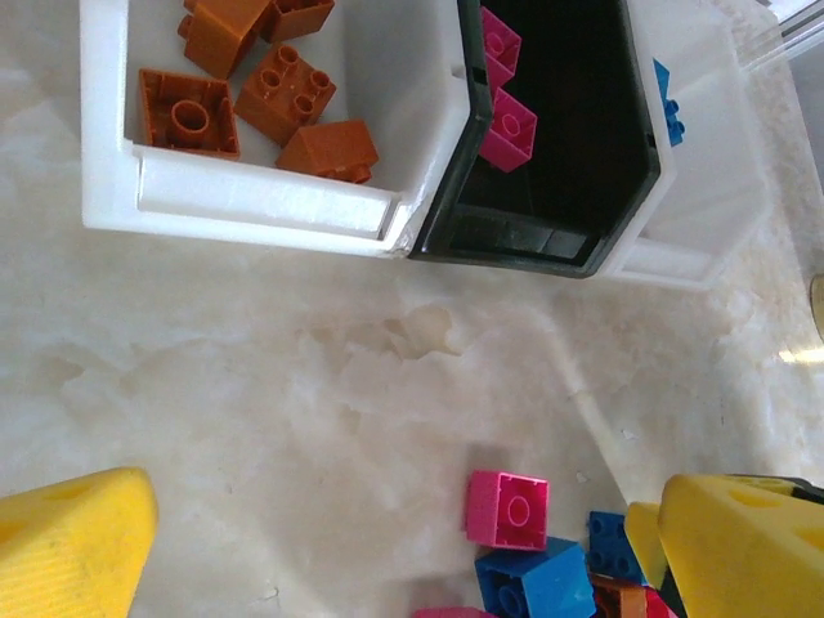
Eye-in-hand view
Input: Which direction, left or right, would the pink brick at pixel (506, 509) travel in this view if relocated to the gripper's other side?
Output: left
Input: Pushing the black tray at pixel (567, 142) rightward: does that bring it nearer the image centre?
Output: no
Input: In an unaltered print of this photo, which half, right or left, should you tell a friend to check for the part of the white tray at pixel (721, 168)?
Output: right
